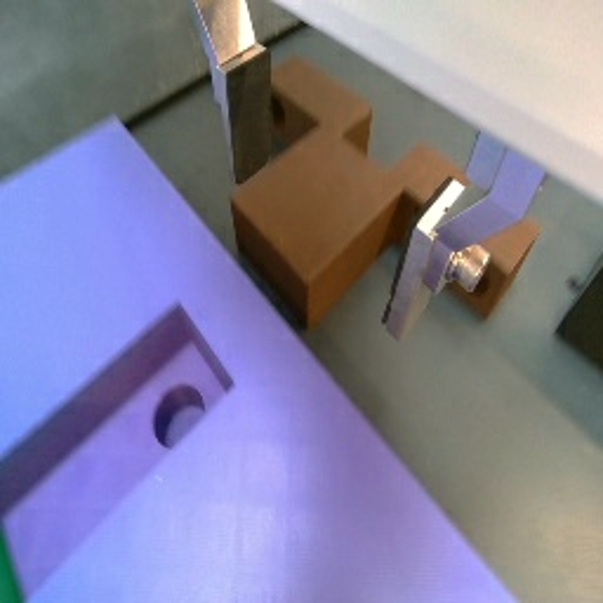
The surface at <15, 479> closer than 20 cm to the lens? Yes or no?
yes
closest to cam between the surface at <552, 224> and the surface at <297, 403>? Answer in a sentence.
Checking the surface at <552, 224> against the surface at <297, 403>, the one with less depth is the surface at <297, 403>.
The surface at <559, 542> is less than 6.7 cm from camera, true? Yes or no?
no
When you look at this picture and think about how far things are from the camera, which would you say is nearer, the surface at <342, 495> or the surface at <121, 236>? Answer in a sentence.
The surface at <342, 495> and the surface at <121, 236> differ in depth, and the closer of them is the surface at <342, 495>.
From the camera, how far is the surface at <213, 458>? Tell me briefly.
The surface at <213, 458> sits 10.6 cm from the camera.
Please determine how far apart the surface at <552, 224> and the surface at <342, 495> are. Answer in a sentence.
Taking depth into account, the surface at <552, 224> and the surface at <342, 495> are 19.9 cm apart.
